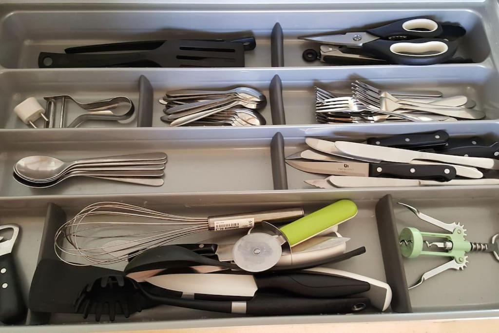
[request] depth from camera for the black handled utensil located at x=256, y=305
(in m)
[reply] 0.746 m.
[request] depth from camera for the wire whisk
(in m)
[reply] 0.819 m.
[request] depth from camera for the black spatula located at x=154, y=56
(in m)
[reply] 0.904 m.
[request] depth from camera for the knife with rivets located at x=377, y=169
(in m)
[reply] 0.839 m.
